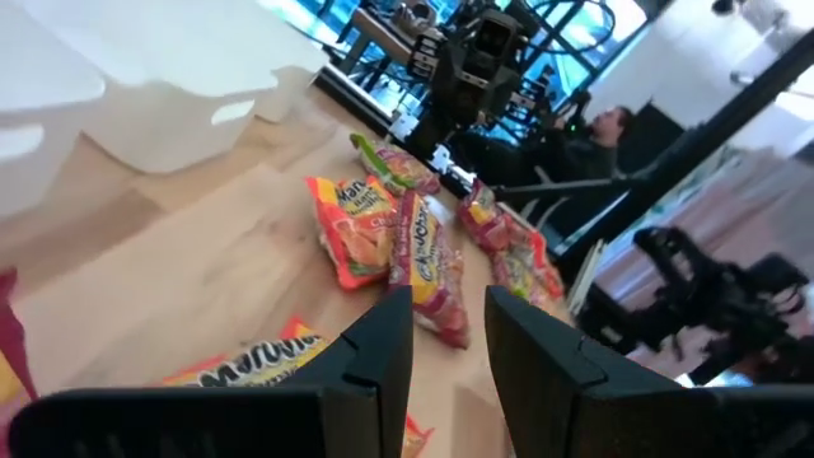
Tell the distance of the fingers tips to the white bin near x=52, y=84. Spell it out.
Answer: Nine inches.
